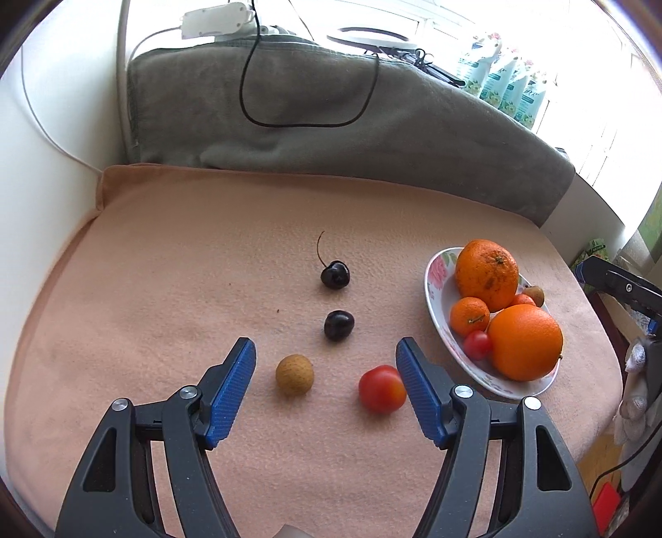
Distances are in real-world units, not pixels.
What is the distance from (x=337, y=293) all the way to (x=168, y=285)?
0.153 meters

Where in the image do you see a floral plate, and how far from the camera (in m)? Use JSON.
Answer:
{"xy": [435, 282], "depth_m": 0.221}

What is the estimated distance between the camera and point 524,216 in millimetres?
424

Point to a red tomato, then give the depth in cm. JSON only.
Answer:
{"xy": [381, 389], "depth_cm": 14.4}

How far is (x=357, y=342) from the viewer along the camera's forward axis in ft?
0.639

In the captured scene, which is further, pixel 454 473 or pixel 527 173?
pixel 527 173

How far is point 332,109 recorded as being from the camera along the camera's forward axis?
0.269 meters

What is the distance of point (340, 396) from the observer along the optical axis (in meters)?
0.161

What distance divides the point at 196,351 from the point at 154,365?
0.036m

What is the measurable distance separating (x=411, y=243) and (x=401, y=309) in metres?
0.103

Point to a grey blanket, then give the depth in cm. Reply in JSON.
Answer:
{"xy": [314, 116], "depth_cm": 27.3}

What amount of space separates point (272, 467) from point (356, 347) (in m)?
0.109

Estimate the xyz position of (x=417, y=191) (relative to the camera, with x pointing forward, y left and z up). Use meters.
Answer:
(0.365, -0.142, 0.131)

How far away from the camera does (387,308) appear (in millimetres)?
222

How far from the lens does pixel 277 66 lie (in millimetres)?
217

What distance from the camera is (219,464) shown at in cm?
11.4

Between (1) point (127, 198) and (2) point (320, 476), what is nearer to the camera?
(2) point (320, 476)

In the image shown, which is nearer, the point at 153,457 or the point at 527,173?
the point at 153,457

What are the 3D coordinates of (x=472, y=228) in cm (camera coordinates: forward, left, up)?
(34.5, -22.7, 7.3)

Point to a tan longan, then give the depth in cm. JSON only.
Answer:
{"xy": [295, 374], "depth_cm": 14.8}

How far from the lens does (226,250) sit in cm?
23.5
